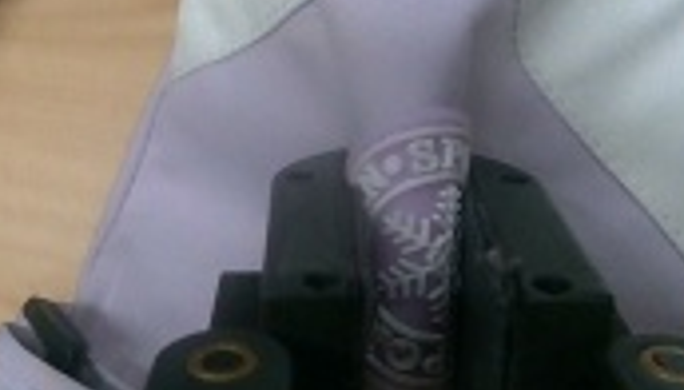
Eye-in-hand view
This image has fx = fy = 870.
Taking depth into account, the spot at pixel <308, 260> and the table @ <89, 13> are 185 mm apart.
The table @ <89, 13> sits 243 mm from the camera.
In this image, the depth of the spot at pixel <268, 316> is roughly 76 mm.
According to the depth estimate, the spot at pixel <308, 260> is 82 mm from the camera.
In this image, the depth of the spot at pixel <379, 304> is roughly 95 mm.
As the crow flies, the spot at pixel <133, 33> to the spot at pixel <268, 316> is 178 mm.
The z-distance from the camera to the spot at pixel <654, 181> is 116 mm.
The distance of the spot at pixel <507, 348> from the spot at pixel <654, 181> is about 50 mm.
